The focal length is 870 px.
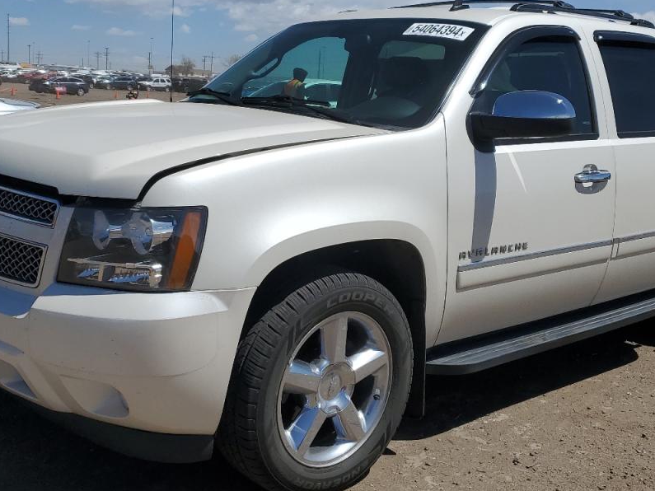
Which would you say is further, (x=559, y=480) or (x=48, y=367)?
(x=559, y=480)

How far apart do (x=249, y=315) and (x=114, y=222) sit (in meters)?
0.56

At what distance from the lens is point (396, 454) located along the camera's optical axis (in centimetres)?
369

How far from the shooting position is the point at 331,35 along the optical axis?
172 inches

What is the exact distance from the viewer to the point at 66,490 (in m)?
3.20

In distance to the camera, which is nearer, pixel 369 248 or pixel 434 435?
pixel 369 248

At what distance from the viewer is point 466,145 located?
11.5 ft

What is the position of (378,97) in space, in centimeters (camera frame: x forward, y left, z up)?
(374, -22, 64)

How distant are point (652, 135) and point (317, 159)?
7.44ft

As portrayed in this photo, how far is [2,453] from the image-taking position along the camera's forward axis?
343cm

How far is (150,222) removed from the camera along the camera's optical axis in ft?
8.78

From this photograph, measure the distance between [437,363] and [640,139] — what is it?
1.72m

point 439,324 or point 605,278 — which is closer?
point 439,324

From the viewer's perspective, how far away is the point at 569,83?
13.8ft

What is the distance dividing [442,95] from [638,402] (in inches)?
79.5

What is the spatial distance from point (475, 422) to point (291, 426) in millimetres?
1279

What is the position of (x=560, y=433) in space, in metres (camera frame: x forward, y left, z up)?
(4.01, -1.07, -0.86)

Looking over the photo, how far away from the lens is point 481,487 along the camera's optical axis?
3430 millimetres

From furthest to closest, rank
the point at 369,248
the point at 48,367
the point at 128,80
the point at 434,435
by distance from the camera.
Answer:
the point at 128,80
the point at 434,435
the point at 369,248
the point at 48,367

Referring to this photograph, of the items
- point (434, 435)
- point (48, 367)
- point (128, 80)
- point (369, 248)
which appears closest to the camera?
point (48, 367)

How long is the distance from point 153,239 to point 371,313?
35.9 inches

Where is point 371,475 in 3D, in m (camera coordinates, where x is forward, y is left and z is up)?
(3.48, -0.18, -0.92)

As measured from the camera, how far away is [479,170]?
3.55 metres
